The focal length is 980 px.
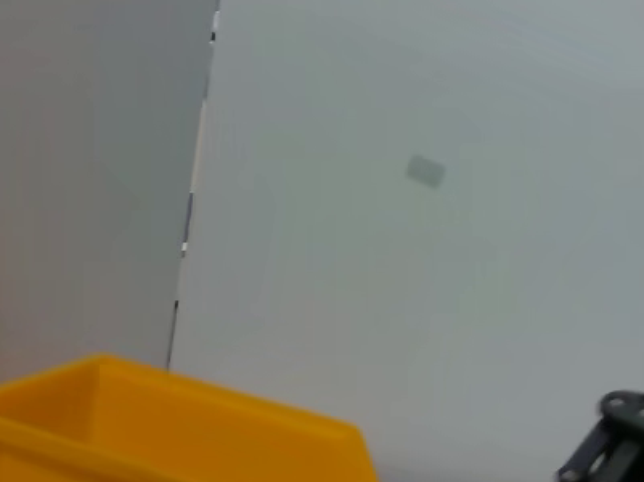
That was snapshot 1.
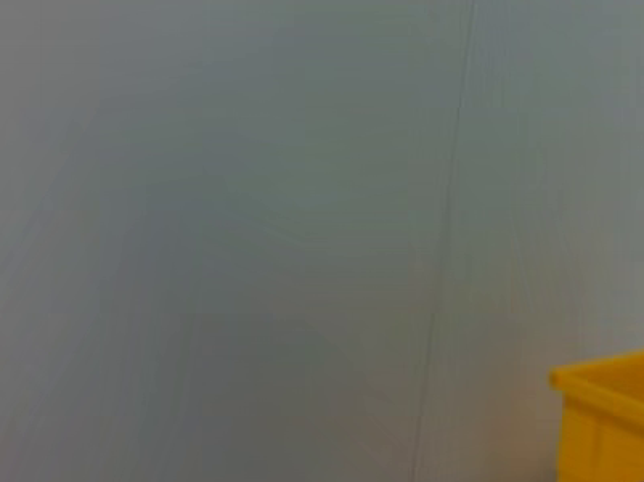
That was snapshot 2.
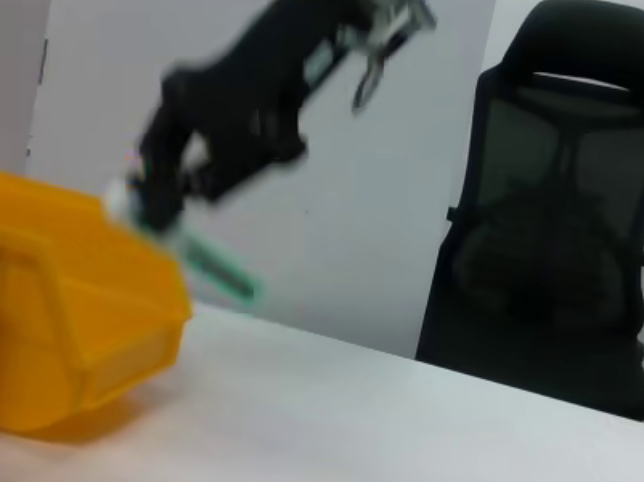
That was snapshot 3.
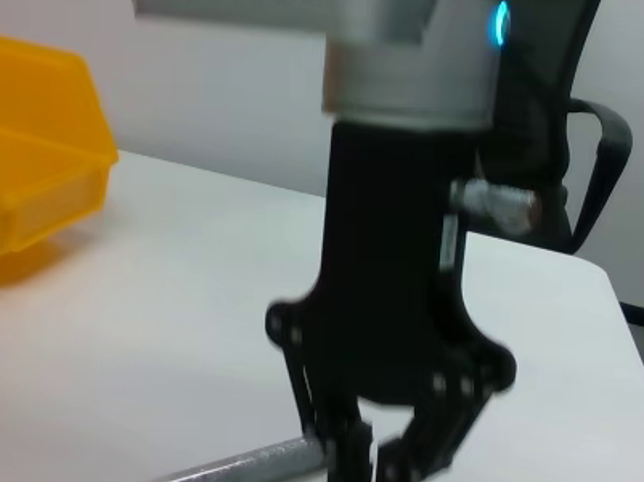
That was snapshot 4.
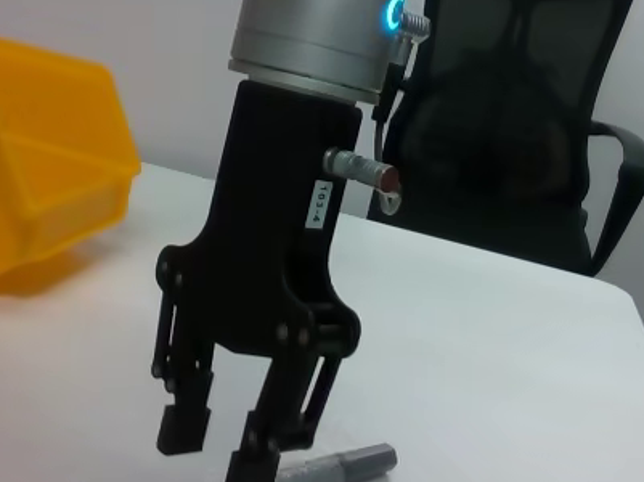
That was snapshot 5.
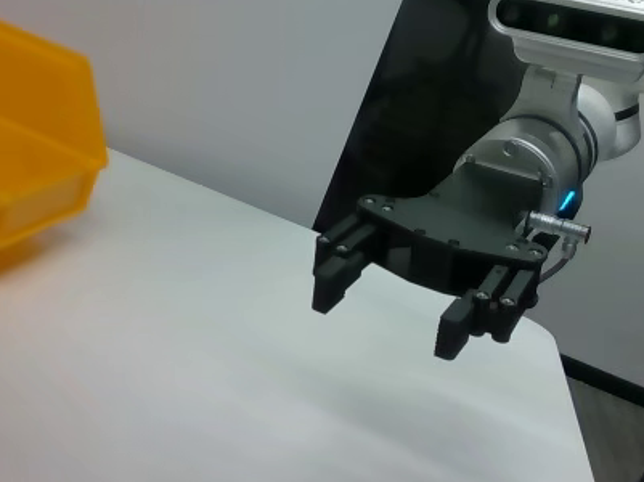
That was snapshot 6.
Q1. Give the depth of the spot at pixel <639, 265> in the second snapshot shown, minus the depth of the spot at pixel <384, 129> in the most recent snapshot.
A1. -1646 millimetres

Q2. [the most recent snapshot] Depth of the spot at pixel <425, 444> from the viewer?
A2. roughly 577 millimetres

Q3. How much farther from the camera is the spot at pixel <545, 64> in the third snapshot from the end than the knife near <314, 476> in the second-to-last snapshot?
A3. 1870 millimetres

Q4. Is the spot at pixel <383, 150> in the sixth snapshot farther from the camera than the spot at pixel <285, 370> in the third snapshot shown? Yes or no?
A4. yes

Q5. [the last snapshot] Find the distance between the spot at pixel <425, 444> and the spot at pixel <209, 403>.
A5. roughly 134 millimetres

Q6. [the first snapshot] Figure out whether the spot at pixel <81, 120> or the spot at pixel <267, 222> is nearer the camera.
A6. the spot at pixel <81, 120>

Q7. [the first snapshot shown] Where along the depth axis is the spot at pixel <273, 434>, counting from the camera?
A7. roughly 584 millimetres

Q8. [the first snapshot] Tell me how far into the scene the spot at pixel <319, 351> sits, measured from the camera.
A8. roughly 840 millimetres

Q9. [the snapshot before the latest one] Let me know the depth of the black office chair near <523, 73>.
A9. roughly 2291 millimetres

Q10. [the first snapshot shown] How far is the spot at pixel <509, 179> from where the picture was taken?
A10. roughly 792 millimetres

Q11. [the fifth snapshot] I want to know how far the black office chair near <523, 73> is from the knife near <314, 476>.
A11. roughly 1994 millimetres

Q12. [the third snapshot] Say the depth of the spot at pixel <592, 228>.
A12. roughly 2306 millimetres

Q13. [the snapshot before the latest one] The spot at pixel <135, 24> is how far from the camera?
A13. roughly 866 millimetres

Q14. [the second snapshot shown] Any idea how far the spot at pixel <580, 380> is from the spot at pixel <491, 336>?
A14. roughly 68 millimetres

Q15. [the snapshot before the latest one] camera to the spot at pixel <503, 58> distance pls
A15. roughly 2291 millimetres

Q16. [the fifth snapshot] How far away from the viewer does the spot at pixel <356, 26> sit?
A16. roughly 304 millimetres

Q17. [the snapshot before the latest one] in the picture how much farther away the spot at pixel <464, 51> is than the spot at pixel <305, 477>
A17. roughly 1888 millimetres

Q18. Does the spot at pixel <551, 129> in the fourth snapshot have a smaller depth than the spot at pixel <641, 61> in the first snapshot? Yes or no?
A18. no

